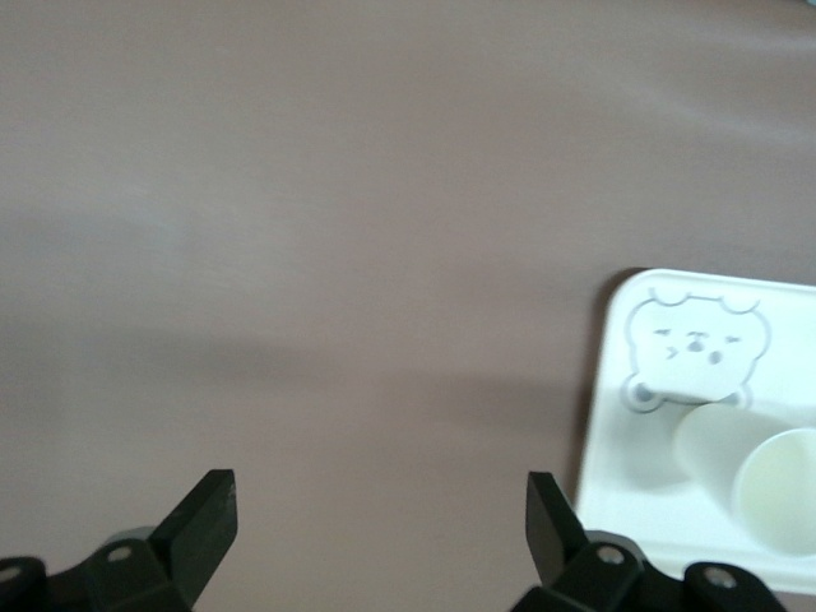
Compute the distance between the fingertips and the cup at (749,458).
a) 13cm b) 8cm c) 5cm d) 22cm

d

